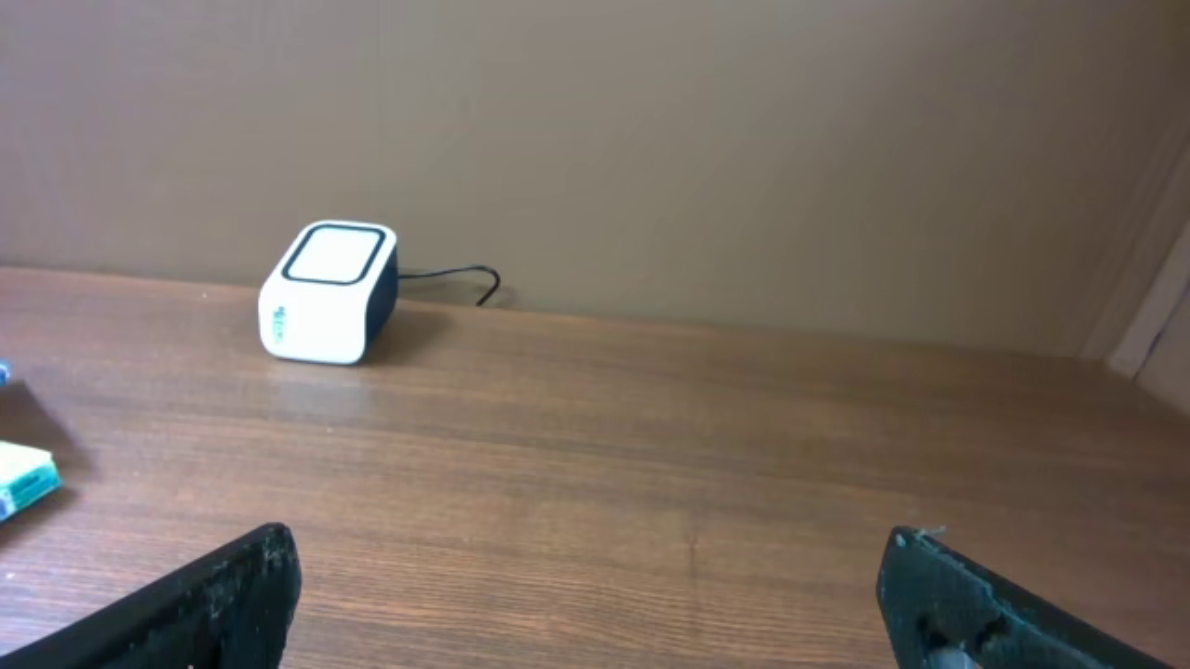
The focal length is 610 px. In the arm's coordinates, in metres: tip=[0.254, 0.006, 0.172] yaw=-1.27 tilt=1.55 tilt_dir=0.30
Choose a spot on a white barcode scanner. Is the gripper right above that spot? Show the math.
White barcode scanner: pixel (328, 294)
Where the gripper would land: below the image
Gap right in the image ≈ -0.202 m
Gap up in the image ≈ 0.381 m
Image right, in the arm's axes = (cos(yaw), sin(yaw)) = (cos(-1.27), sin(-1.27)) = (0.296, -0.955)
Image up, in the arm's axes = (-sin(yaw), cos(yaw)) = (0.955, 0.296)
Move = gap right × image right + gap up × image up = -0.202 × (0.296, -0.955) + 0.381 × (0.955, 0.296) = (0.304, 0.306) m
New position = tip + move = (0.254, 0.006) + (0.304, 0.306) = (0.558, 0.312) m
Distance to move = √(0.304² + 0.306²) = 0.431 m
Lined up (within 0.02 m)? 0.431 ≥ 0.02, so no
